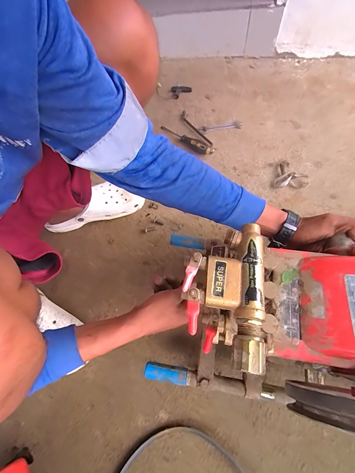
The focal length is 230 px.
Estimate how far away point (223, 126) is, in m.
0.77
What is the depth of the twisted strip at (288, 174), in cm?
66.8
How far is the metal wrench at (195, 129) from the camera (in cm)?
76.8
